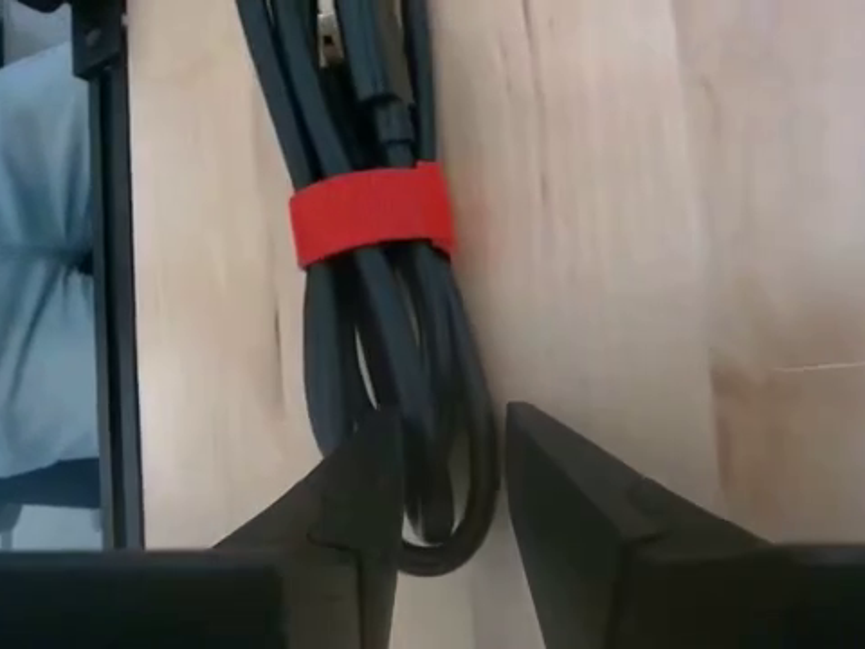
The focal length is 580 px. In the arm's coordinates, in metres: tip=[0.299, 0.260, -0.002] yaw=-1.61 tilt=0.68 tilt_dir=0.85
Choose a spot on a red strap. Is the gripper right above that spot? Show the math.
Red strap: at (368, 215)
Spot straight below the gripper: (459, 426)
Gap right in the picture ≈ -0.007 m
Gap up in the picture ≈ 0.037 m
Picture right, in the arm's axes = (cos(yaw), sin(yaw)) = (cos(-1.61), sin(-1.61)) = (-0.039, -0.999)
Picture up, in the arm's axes = (-sin(yaw), cos(yaw)) = (0.999, -0.039)
Move = gap right × picture right + gap up × picture up = -0.007 × (-0.039, -0.999) + 0.037 × (0.999, -0.039) = (0.037, 0.006) m
Target = tip + move = (0.299, 0.260) + (0.037, 0.006) = (0.336, 0.266) m
Distance to move = √(0.037² + 0.006²) = 0.037 m
Lined up (within 0.02 m)? 0.037 ≥ 0.02, so no
